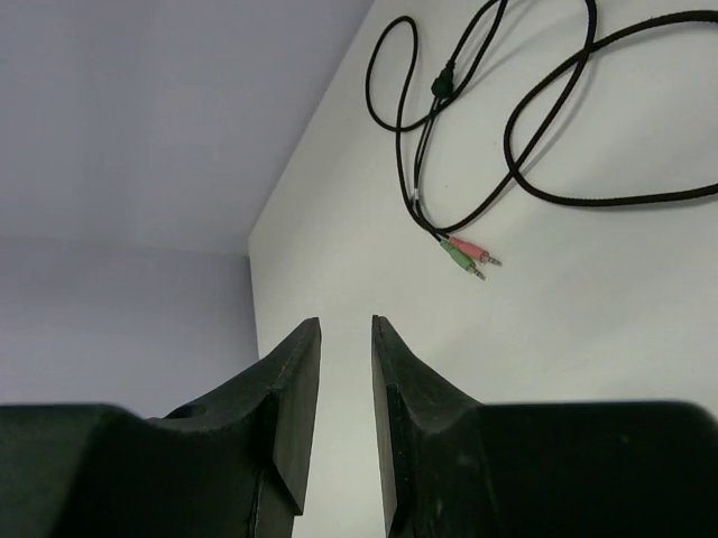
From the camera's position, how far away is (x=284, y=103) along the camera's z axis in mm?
586

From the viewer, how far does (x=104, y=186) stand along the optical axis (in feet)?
2.159

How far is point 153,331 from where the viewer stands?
2.441ft

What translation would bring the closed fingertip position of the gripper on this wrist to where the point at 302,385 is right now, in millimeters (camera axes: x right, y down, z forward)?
(-10, 9, -38)

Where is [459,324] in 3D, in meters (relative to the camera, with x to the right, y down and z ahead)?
(0.073, 0.039, 0.328)

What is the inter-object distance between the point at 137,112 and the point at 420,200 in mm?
405

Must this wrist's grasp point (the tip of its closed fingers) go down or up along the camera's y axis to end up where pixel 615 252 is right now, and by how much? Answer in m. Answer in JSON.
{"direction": "up", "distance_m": 0.029}

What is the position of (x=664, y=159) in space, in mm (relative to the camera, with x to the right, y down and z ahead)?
(148, -55, 213)

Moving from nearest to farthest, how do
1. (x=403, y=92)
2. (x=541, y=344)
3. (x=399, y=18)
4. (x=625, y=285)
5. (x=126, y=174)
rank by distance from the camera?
(x=625, y=285)
(x=541, y=344)
(x=403, y=92)
(x=399, y=18)
(x=126, y=174)

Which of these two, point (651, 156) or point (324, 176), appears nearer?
point (651, 156)

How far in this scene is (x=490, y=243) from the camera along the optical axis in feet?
1.009

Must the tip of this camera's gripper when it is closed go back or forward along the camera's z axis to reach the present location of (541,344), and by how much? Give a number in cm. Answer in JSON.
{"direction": "forward", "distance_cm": 11.7}

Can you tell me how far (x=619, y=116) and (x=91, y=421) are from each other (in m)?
0.273

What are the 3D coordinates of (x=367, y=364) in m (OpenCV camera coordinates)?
(0.006, 0.091, 0.436)

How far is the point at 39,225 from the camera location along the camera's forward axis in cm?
70.2

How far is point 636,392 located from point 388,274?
0.234m

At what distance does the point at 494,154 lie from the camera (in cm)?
31.1

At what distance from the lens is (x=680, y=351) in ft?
0.661

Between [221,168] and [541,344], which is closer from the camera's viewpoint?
[541,344]

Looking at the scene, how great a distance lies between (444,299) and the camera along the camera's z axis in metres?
0.344

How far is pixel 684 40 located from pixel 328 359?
0.414 metres

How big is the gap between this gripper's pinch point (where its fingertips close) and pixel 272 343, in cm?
55.4

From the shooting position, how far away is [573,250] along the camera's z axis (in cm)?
25.2

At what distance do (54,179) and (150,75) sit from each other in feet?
0.797

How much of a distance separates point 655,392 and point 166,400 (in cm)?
68.2

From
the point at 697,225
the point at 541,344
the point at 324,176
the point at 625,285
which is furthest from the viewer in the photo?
the point at 324,176

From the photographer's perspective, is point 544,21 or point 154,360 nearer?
point 544,21
